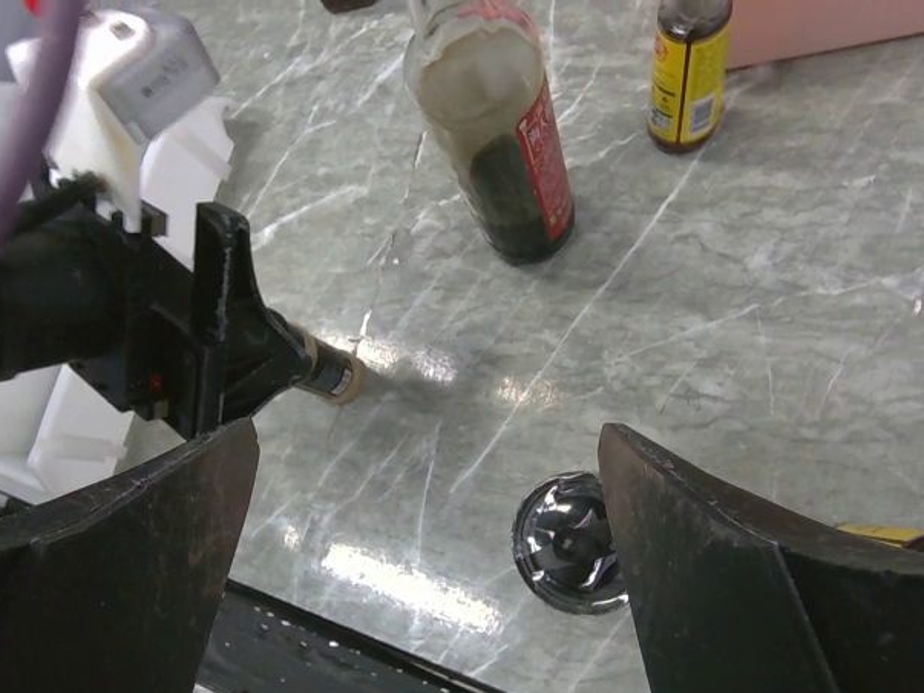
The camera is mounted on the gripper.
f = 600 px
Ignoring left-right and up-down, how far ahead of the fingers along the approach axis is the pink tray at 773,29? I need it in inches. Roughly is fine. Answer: 12
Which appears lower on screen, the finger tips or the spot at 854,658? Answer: the spot at 854,658
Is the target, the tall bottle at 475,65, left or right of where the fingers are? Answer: right
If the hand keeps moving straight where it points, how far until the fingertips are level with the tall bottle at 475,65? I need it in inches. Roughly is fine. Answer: 7
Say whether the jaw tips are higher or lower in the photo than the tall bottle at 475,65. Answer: lower
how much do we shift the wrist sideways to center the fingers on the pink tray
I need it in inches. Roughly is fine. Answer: right 8
